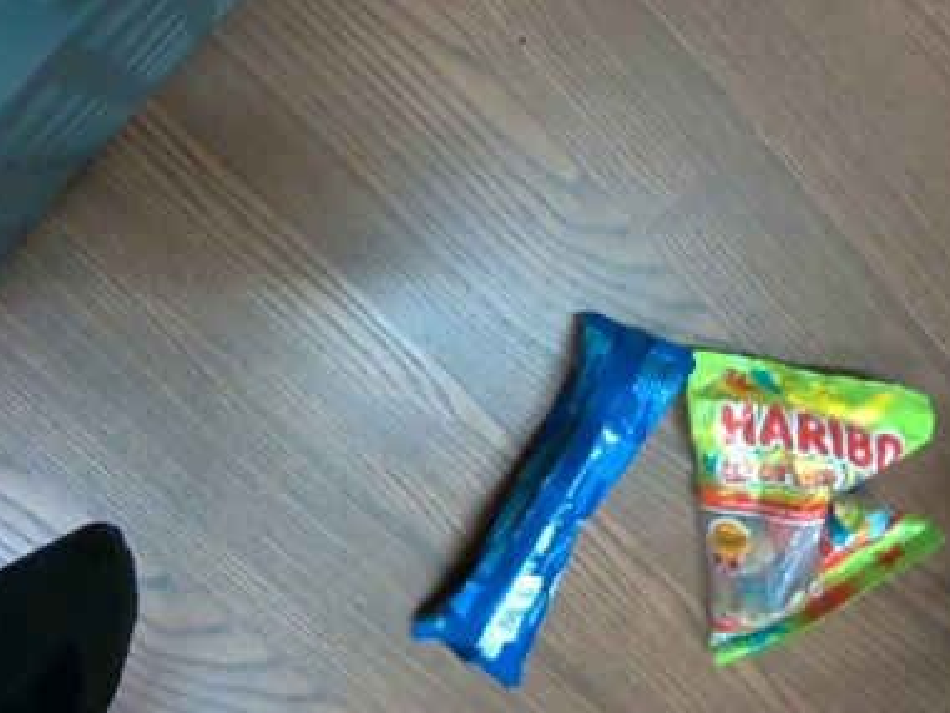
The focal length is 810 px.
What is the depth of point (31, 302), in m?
0.361
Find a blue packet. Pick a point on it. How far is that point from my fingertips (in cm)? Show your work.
Where the fingertips would meet: pixel (541, 573), depth ≈ 9.5 cm
Blue packet: pixel (632, 370), depth ≈ 38.9 cm
Forward = object depth - fingertip depth = 38.9 - 9.5 = 29.4 cm
Right of the fingertips ≈ 4.0 cm
Down from the fingertips ≈ 0.6 cm
Straight-line distance = sqrt(forward^2 + right^2 + down^2) = sqrt(29.4^2 + 4.0^2 + 0.6^2) = 29.7 cm
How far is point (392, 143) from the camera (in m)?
0.397
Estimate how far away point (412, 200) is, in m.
0.402
